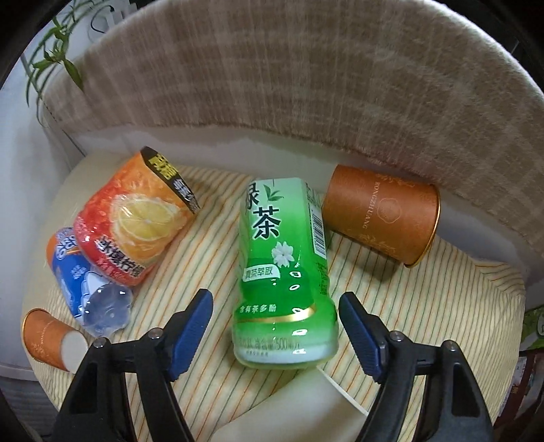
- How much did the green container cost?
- Can't tell from the photo.
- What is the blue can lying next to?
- An orange-red can.
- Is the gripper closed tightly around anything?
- No, its fingers are open.
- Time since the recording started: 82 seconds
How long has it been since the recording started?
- It has been 82 seconds since the recording started.
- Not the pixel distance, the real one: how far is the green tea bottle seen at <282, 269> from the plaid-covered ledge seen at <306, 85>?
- 11.4cm.
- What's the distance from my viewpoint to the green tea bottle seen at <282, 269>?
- 11.1cm.
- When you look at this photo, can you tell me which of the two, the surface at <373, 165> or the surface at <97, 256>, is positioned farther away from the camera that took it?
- The surface at <373, 165>.
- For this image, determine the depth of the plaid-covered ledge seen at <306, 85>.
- 10.6cm.
